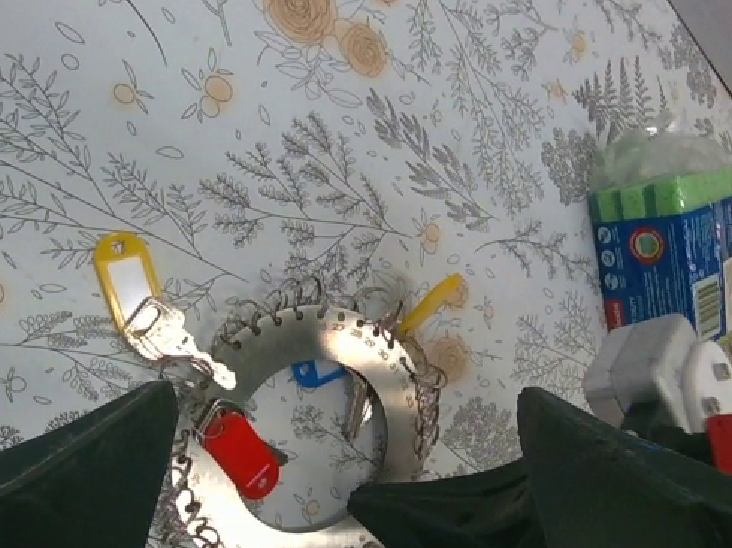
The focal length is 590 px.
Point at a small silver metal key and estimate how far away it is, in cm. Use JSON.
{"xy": [154, 330], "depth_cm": 25.1}
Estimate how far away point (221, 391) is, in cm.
26.6
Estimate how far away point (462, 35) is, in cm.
34.5
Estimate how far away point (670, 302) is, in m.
0.378
